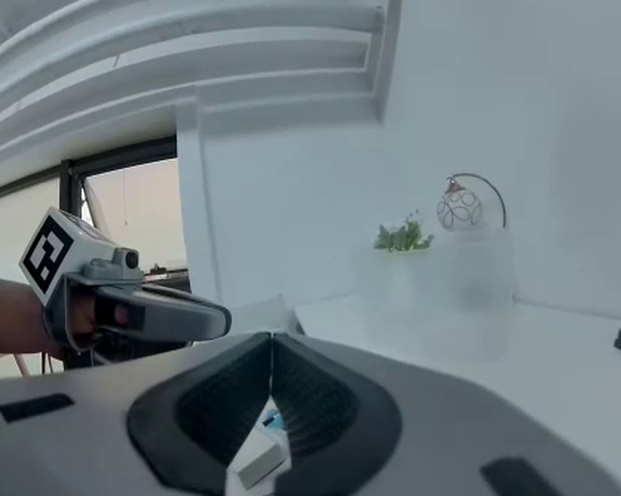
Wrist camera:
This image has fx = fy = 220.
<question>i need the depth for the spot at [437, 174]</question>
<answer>around 32.3 inches</answer>
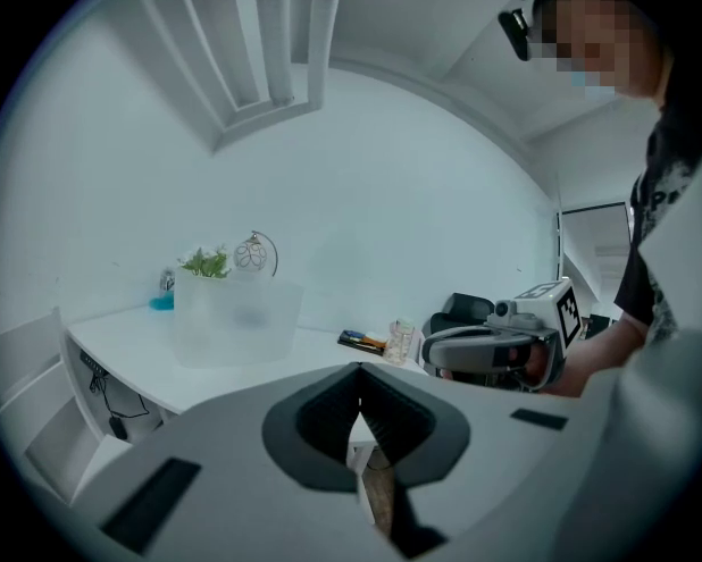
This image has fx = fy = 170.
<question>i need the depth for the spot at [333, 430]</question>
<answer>around 2.9 inches</answer>
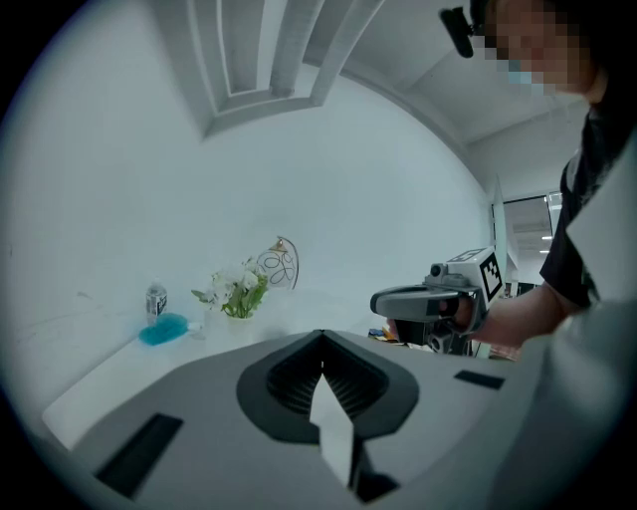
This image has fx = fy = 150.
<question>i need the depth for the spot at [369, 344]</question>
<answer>around 3.3 inches</answer>
